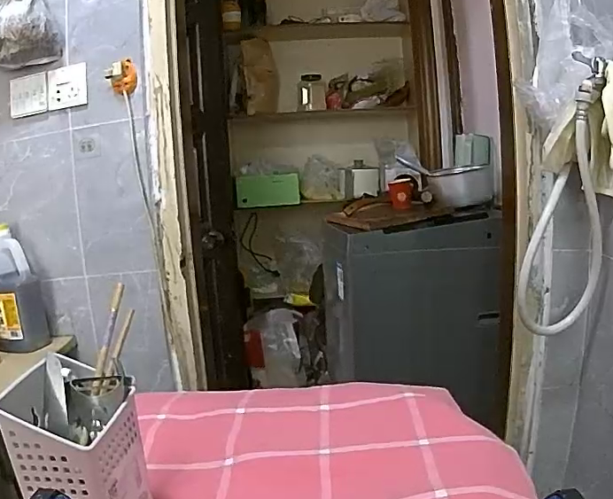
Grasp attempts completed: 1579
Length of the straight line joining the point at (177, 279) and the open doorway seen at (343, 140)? 146 cm
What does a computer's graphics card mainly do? It mainly handles the calculations needed to draw images on the screen.
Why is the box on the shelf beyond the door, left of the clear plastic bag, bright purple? The box on that shelf is actually green, not purple.
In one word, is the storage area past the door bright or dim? Dim
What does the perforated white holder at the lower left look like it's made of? Plastic
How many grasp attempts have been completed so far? So far, 1579 grasp attempts have been completed.
